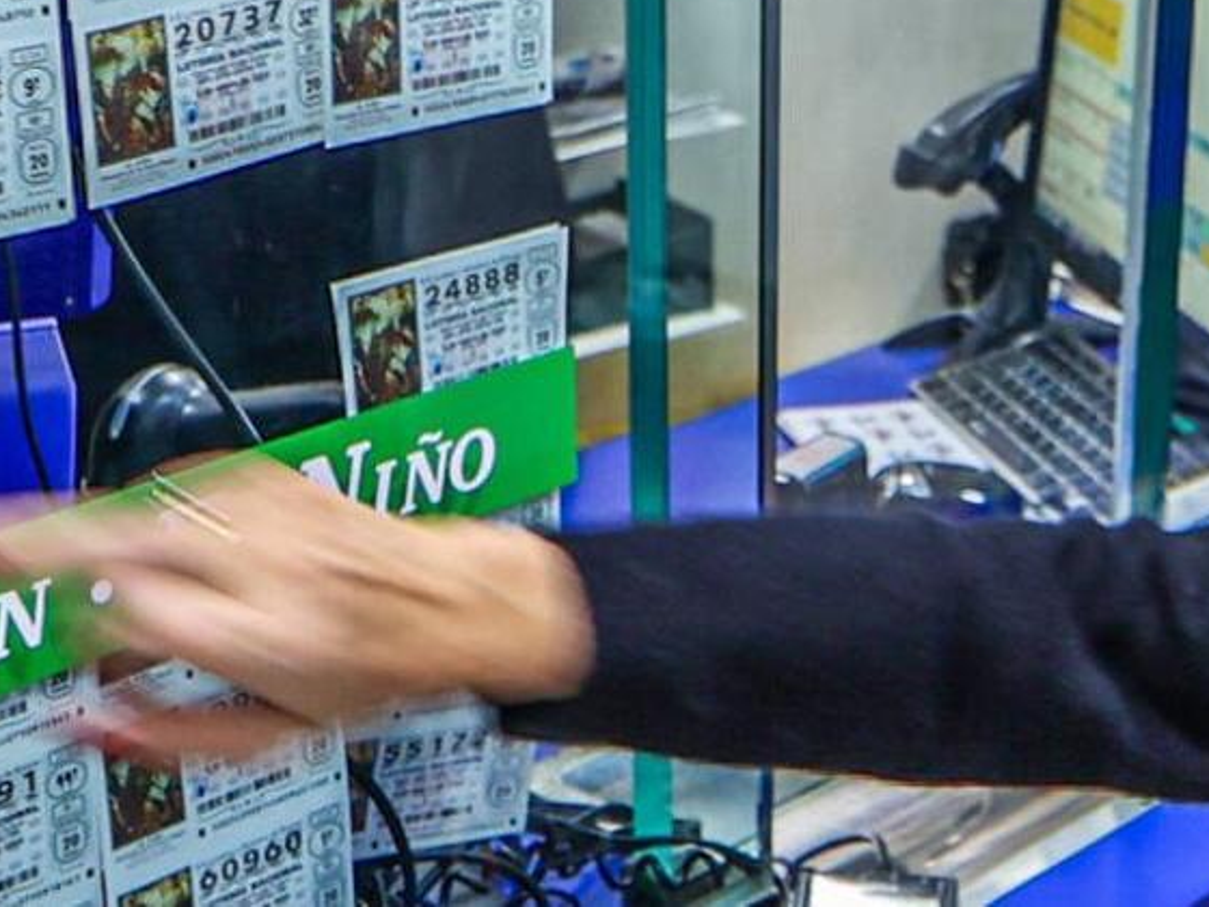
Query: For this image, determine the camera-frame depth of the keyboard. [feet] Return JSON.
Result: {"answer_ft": 7.0}
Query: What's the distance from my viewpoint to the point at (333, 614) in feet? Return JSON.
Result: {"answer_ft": 3.6}
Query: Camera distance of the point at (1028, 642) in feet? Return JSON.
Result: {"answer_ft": 3.8}
